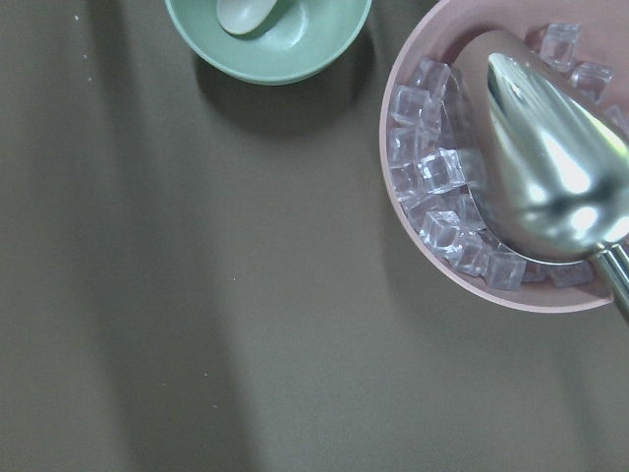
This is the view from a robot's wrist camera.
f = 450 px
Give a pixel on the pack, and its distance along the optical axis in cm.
Not visible.
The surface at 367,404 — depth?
Approx. 34.8 cm.
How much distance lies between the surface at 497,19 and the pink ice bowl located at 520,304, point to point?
Approx. 18.2 cm.
